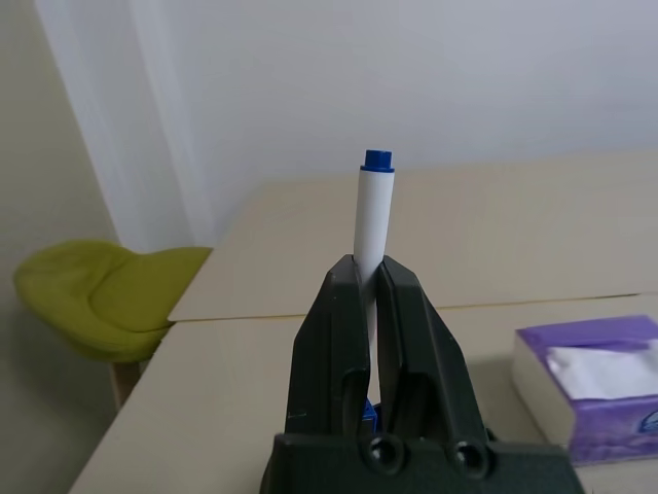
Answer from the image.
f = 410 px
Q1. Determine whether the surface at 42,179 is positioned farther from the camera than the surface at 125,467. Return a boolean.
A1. true

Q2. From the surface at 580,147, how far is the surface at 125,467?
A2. around 1136 millimeters

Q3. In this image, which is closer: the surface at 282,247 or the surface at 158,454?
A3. the surface at 158,454

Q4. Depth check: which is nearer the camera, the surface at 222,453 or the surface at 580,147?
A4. the surface at 222,453

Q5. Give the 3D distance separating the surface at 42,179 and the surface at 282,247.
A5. around 720 millimeters

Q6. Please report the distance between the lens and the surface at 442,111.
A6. around 1018 millimeters

